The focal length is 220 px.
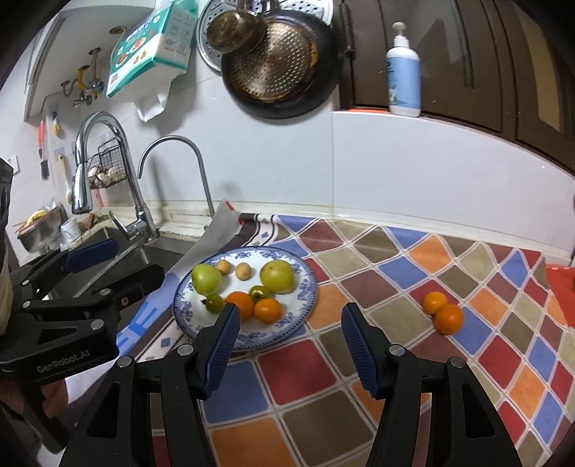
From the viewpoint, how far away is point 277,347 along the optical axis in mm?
246

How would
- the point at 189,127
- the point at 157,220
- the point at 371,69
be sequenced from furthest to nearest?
the point at 157,220 > the point at 189,127 > the point at 371,69

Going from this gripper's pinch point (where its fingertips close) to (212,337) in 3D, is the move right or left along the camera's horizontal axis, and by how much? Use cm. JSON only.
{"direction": "left", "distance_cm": 3.4}

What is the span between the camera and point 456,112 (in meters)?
0.283

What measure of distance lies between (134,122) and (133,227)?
13.06 inches

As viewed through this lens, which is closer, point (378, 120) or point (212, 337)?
point (212, 337)

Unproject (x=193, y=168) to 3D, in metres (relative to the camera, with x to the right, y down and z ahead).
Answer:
(-0.245, -0.197, 0.493)

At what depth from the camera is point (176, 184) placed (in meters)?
0.540

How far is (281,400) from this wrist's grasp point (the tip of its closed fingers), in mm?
134

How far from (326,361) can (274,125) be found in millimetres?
396

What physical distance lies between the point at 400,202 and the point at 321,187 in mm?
155

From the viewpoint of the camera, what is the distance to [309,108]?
0.326 meters

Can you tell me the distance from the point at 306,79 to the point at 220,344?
36.2cm

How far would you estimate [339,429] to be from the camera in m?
0.154

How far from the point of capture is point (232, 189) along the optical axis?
0.489 m

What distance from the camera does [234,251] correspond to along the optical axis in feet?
1.334

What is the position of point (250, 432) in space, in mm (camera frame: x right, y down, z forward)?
(-39, 180, 157)

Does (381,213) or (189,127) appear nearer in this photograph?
(381,213)

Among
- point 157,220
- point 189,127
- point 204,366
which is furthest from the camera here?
point 157,220

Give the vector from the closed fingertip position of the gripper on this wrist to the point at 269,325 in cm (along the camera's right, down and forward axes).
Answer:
(-2.8, 6.2, 13.7)

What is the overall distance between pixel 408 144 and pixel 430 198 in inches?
4.23

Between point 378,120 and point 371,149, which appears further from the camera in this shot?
point 371,149

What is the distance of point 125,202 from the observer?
69.7cm

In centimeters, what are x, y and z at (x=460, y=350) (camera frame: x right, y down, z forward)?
(21.6, 13.2, 19.8)

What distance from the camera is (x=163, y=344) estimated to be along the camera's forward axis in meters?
0.245

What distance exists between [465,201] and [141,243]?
2.629ft

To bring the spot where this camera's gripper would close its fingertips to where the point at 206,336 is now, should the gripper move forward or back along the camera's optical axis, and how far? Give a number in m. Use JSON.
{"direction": "back", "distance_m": 0.044}
